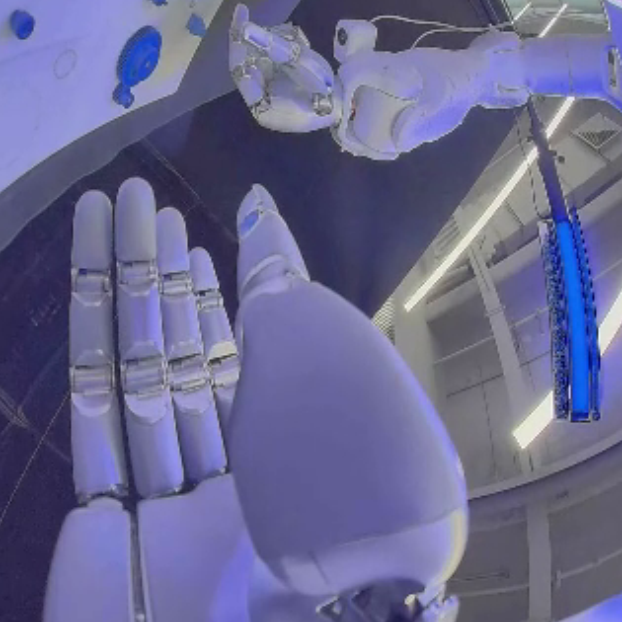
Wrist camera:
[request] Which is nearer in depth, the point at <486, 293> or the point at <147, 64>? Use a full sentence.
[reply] Between the point at <147, 64> and the point at <486, 293>, the nearer to the camera turns out to be the point at <147, 64>.
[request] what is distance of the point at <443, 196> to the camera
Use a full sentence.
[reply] The point at <443, 196> lies at roughly 1.28 m from the camera.
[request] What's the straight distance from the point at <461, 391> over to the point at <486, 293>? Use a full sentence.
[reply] The actual distance between the point at <461, 391> and the point at <486, 293> is close to 0.85 m.
